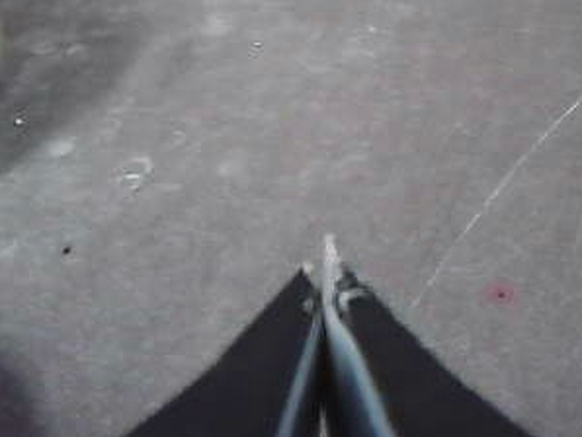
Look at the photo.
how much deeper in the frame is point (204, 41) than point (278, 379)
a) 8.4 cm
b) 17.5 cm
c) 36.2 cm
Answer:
c
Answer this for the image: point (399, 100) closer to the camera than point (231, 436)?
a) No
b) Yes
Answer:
a
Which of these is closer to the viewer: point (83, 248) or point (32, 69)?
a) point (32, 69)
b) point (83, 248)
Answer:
b
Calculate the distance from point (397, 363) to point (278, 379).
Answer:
1.3 cm
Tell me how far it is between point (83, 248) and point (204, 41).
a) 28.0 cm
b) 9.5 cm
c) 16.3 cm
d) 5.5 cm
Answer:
c
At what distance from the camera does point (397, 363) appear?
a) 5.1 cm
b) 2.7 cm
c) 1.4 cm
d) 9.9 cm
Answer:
d
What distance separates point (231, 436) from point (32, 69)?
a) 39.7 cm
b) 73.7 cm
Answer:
a
